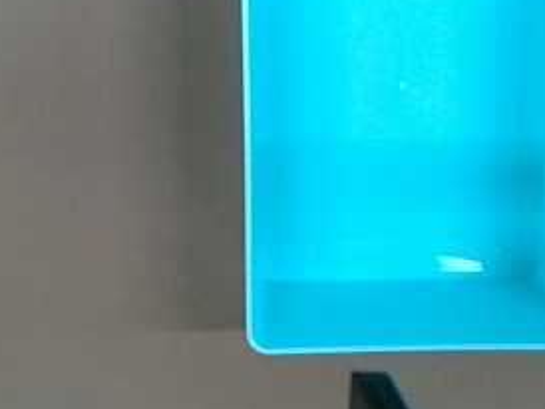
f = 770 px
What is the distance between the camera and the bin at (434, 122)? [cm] 58.9 cm.
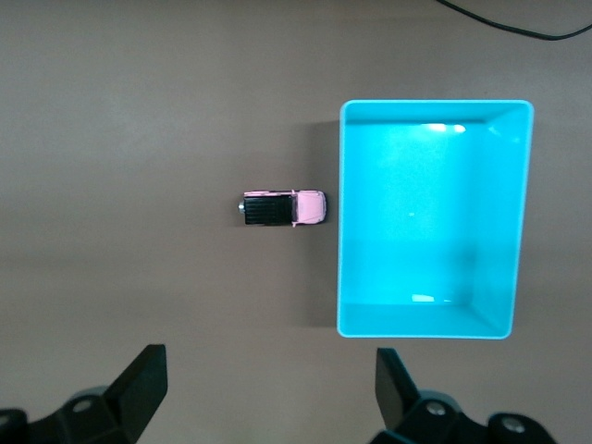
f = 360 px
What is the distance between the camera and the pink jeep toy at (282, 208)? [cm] 53.6 cm.
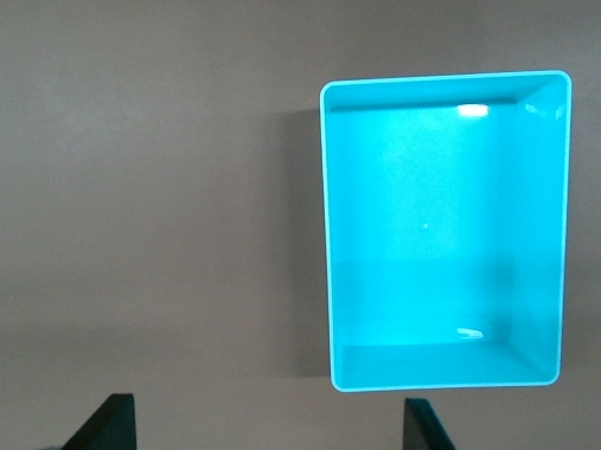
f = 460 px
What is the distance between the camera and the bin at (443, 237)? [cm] 55.8 cm.
